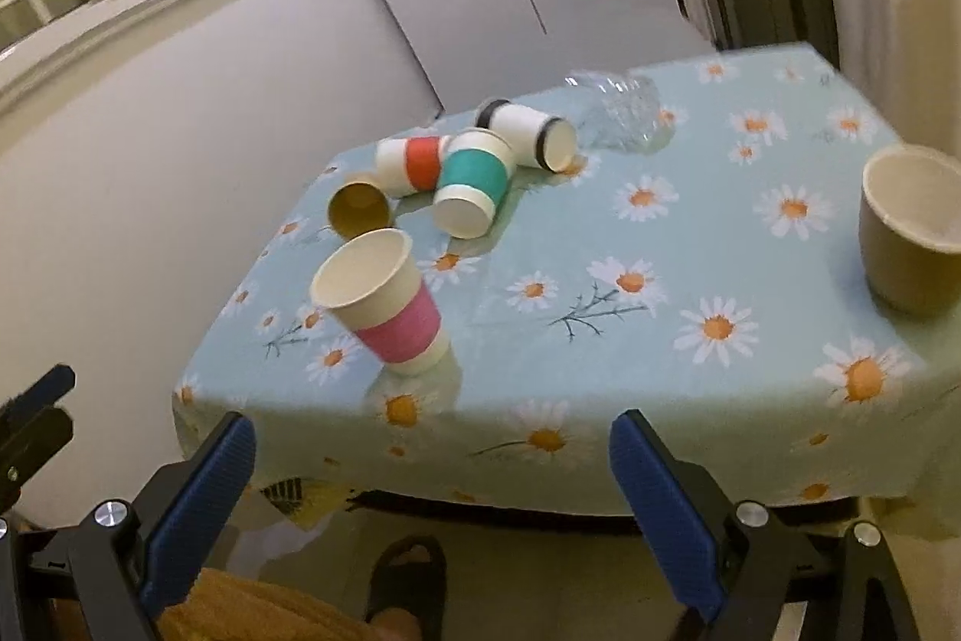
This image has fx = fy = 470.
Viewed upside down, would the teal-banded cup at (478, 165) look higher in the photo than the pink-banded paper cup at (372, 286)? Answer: No.
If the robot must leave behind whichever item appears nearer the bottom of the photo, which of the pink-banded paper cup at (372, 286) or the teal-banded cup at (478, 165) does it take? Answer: The teal-banded cup.
